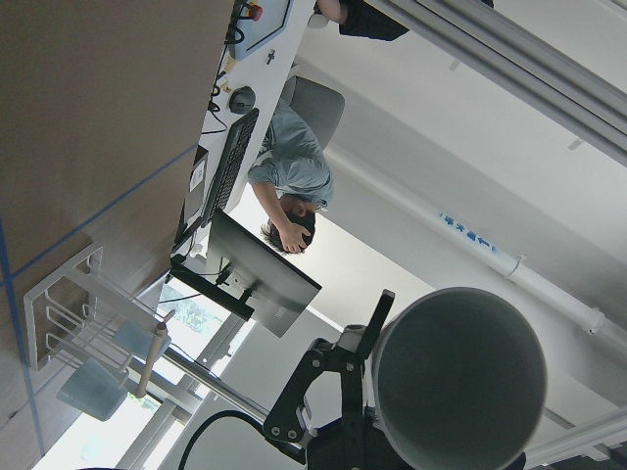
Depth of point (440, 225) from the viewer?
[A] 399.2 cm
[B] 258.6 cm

[B]

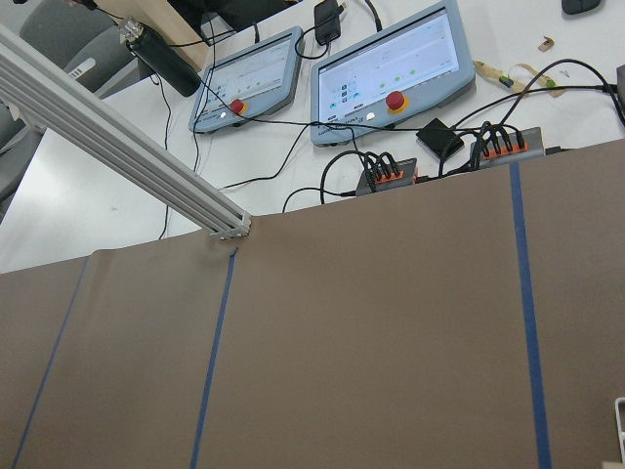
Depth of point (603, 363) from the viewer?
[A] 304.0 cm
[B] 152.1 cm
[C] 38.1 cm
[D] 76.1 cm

[C]

